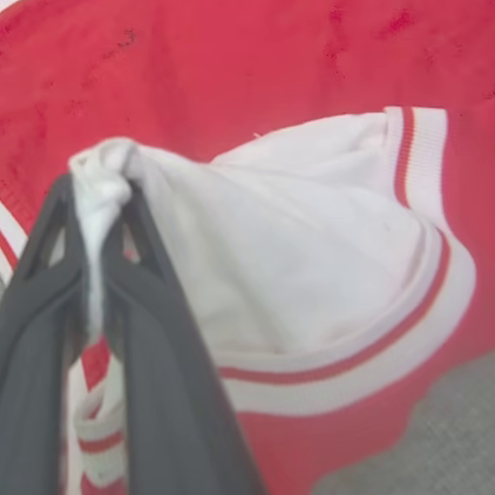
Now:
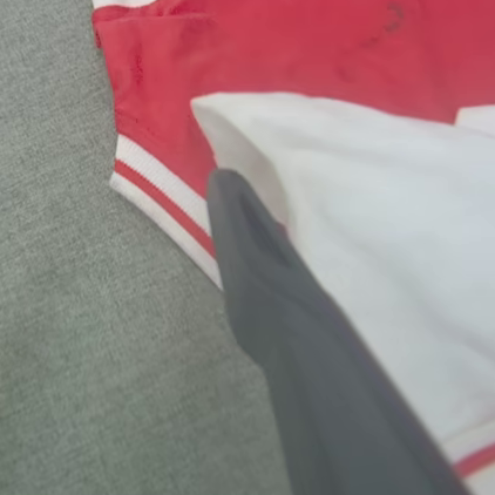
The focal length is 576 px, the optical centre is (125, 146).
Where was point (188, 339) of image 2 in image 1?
out of view
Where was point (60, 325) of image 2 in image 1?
out of view
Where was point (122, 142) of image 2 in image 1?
out of view
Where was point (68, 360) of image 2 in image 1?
out of view
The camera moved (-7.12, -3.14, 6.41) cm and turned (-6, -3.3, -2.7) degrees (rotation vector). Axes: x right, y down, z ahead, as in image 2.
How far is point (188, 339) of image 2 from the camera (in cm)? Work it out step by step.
Match in image 1: out of view, so can't triangulate
Depth ≈ 15.4 cm
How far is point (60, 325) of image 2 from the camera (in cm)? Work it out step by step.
Match in image 1: out of view, so can't triangulate
Depth ≈ 16.1 cm
